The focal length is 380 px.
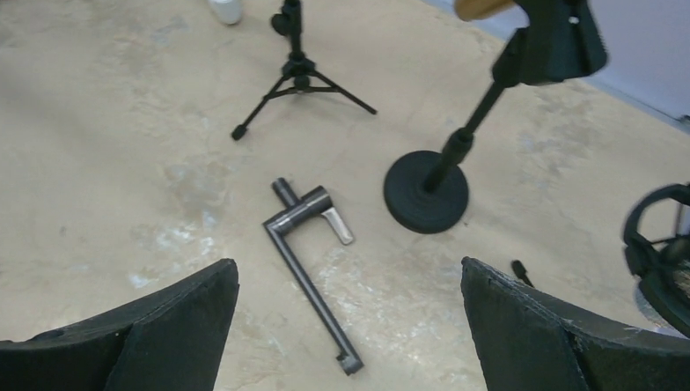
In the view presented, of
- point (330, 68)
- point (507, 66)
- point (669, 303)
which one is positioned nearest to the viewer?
point (669, 303)

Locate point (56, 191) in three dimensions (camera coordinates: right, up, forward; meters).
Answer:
(-0.350, 0.005, 0.468)

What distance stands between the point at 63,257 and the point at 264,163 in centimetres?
25.3

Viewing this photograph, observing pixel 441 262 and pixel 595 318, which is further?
pixel 441 262

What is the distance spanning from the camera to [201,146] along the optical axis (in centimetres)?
49.7

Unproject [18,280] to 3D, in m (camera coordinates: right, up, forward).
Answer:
(-0.366, -0.095, 0.431)

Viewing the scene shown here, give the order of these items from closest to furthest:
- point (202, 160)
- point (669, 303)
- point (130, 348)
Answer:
1. point (130, 348)
2. point (669, 303)
3. point (202, 160)

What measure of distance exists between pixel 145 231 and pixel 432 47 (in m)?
0.468

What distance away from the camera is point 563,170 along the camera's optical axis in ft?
1.685

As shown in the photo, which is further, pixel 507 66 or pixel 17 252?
pixel 17 252

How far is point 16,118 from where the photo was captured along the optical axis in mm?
497

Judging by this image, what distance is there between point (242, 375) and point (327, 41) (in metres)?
0.455

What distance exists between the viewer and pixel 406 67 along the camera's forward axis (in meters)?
0.556

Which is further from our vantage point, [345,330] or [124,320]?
[345,330]

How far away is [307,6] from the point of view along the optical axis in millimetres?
584

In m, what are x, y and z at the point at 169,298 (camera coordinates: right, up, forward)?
(-0.045, -0.026, 0.098)

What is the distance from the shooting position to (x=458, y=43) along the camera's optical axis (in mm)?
577

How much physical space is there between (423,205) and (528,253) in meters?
0.146

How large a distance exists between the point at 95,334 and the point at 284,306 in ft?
1.239

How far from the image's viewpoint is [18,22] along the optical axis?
54.6 centimetres

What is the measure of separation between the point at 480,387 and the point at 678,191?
0.989 ft

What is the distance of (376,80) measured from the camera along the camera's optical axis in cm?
54.6

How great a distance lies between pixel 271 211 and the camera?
1.552ft
